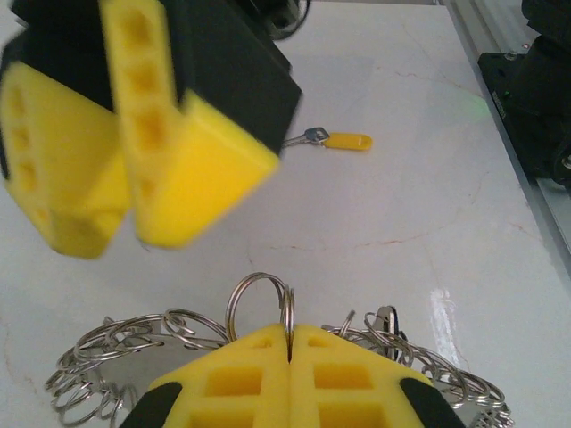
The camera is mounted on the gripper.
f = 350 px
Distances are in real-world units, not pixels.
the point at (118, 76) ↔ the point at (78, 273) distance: 22.2 cm
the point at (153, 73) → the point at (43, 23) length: 6.6 cm
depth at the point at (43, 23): 11.3 cm
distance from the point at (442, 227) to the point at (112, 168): 24.5 cm
